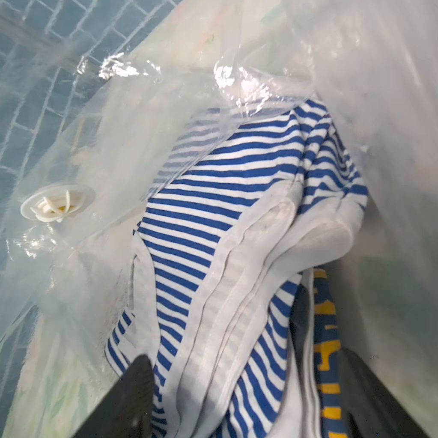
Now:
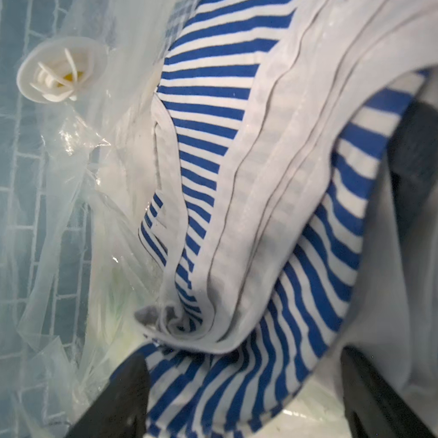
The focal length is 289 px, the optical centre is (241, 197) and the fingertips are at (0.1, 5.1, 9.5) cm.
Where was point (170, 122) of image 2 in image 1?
[148, 257]
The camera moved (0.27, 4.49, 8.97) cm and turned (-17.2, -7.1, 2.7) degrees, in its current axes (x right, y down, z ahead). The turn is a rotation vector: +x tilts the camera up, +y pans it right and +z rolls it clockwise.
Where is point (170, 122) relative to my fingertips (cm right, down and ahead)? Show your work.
In image 1: (148, 257)
Lens distortion: small, but non-square pixels can throw off triangulation
Depth by eye: about 18.3 cm
Right of the camera: about -4.5 cm
Down from the camera: about -4.5 cm
Offset = (right, down, depth) - fingertips = (-4.5, -4.5, 18.3) - (0.1, 5.1, 9.5) = (-4.6, -9.6, 8.8) cm
Would the fingertips close on that exact spot? no
